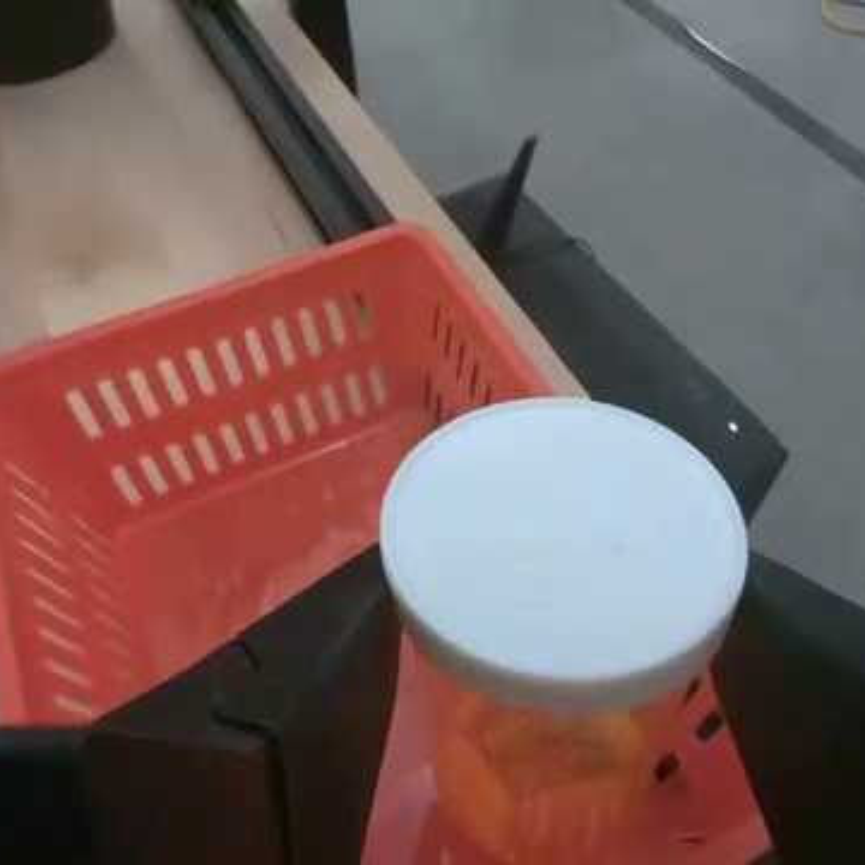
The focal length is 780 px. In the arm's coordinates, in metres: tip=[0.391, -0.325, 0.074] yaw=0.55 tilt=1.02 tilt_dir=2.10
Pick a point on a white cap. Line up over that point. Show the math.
White cap: pixel (563, 537)
Going straight down, the gripper lands at: (553, 570)
Error right in the picture ≈ -0.001 m
Error up in the picture ≈ -0.006 m, after correcting for the viewing angle (in raw pixels, the point is above the landing spot)
Picture right, in the arm's axes = (cos(yaw), sin(yaw)) = (cos(0.55), sin(0.55)) = (0.853, 0.523)
Picture up, in the arm's axes = (-sin(yaw), cos(yaw)) = (-0.523, 0.853)
Move = error right · picture right + error up · picture up = -0.001 · (0.853, 0.523) + (-0.006) · (-0.523, 0.853) = (0.002, -0.006) m
Target = tip + move = (0.391, -0.325) + (0.002, -0.006) = (0.393, -0.331) m
Distance to move = √(0.002² + (-0.006)²) = 0.006 m
Lined up already (within 0.02 m)? 0.006 < 0.02, so yes
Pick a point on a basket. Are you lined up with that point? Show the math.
Basket: pixel (183, 440)
Going straight down, the gripper lands at: (553, 570)
Error right in the picture ≈ -0.082 m
Error up in the picture ≈ 0.068 m
Picture right, in the arm's axes = (cos(yaw), sin(yaw)) = (cos(0.55), sin(0.55)) = (0.853, 0.523)
Picture up, in the arm's axes = (-sin(yaw), cos(yaw)) = (-0.523, 0.853)
Move = error right · picture right + error up · picture up = -0.082 · (0.853, 0.523) + 0.068 · (-0.523, 0.853) = (-0.106, 0.015) m
Target = tip + move = (0.391, -0.325) + (-0.106, 0.015) = (0.285, -0.310) m
Distance to move = √((-0.106)² + 0.015²) = 0.107 m
Lined up (within 0.02 m)? 0.107 ≥ 0.02, so no
